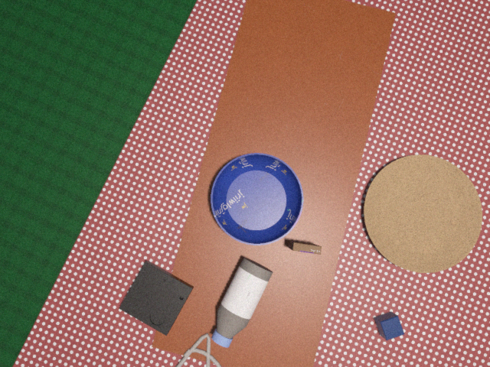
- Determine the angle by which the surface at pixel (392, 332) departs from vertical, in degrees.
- 90°
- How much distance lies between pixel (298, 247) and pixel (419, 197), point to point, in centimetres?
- 22.7 centimetres
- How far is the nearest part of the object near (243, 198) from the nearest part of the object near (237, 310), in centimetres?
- 2.3 centimetres
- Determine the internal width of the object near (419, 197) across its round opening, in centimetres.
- 18.5 centimetres
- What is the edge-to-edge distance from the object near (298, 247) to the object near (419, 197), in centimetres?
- 8.4 centimetres
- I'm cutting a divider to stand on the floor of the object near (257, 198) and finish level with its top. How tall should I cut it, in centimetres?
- 4.2 centimetres
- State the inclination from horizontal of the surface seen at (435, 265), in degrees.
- 25°
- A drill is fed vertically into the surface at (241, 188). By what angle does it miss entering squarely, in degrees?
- 0°
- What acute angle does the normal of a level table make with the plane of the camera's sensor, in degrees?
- 85°
